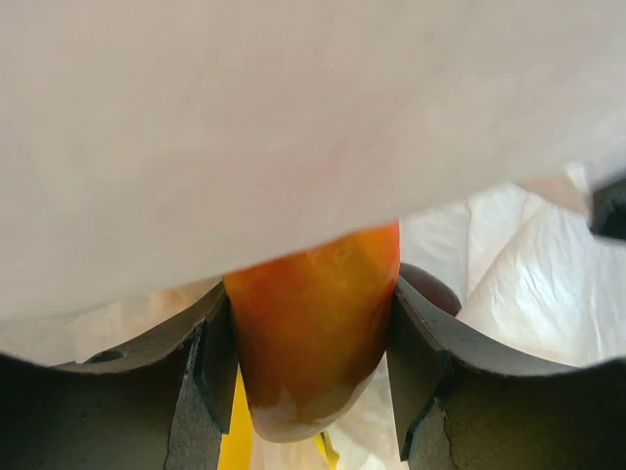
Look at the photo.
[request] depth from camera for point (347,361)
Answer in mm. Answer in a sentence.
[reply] Looking through the camera, point (347,361) is about 117 mm away.
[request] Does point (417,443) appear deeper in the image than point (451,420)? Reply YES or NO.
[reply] YES
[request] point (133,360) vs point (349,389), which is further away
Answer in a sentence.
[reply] As for point (133,360) and point (349,389), the farther away is point (349,389).
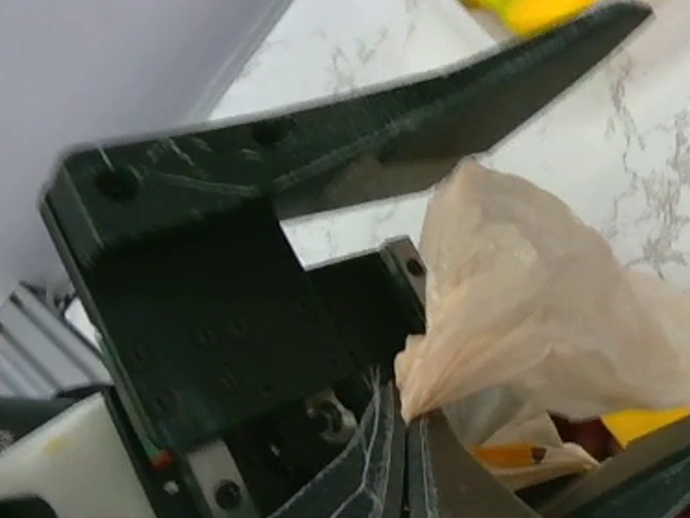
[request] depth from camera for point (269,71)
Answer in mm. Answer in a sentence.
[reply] Looking through the camera, point (269,71) is about 726 mm away.
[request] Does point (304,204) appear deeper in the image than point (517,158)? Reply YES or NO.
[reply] NO
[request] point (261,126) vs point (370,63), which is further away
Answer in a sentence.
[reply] As for point (261,126) and point (370,63), the farther away is point (370,63).
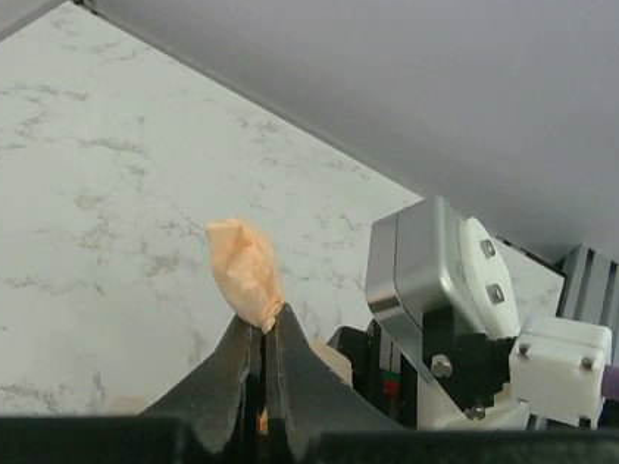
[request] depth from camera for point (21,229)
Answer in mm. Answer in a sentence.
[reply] Looking through the camera, point (21,229) is about 523 mm away.
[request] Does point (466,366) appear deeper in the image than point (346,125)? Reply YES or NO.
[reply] NO
